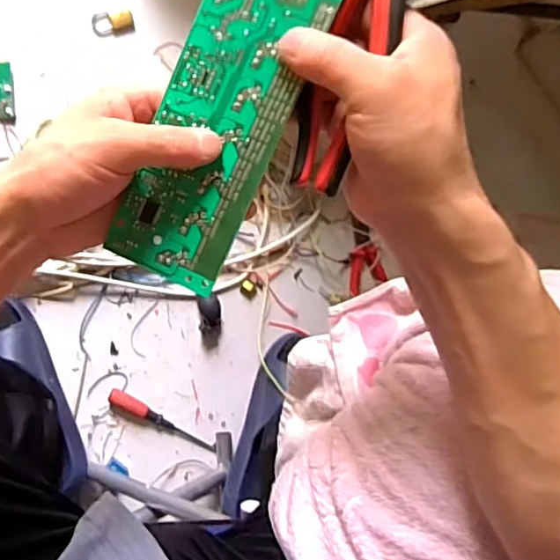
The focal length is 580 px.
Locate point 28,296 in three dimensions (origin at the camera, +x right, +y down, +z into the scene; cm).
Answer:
(-34.9, 2.3, 74.9)

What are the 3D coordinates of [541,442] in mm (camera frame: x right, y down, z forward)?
(123, 79, 329)

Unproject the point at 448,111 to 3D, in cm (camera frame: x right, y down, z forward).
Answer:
(7.4, -8.0, 28.8)

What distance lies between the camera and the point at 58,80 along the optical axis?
2.532 ft

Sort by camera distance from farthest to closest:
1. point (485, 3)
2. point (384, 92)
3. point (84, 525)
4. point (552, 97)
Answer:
point (552, 97)
point (485, 3)
point (84, 525)
point (384, 92)

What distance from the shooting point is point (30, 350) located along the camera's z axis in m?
0.734

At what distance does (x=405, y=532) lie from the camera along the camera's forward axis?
410 mm

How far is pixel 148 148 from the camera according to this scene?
28.8cm

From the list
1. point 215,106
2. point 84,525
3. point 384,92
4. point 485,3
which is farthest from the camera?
point 485,3

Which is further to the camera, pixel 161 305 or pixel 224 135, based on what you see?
pixel 161 305

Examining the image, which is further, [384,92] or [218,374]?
[218,374]

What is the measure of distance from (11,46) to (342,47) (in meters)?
0.648

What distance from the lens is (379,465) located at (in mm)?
424

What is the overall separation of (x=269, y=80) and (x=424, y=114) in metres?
0.084

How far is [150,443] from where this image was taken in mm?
811

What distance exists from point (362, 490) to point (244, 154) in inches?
9.80

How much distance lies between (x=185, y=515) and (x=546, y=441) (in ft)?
1.534

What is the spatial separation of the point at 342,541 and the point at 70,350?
492 millimetres

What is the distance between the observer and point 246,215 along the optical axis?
0.327m

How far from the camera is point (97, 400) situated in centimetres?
79.6

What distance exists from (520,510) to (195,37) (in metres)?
0.306

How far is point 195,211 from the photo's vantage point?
0.326 meters

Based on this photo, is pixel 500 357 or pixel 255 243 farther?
pixel 255 243
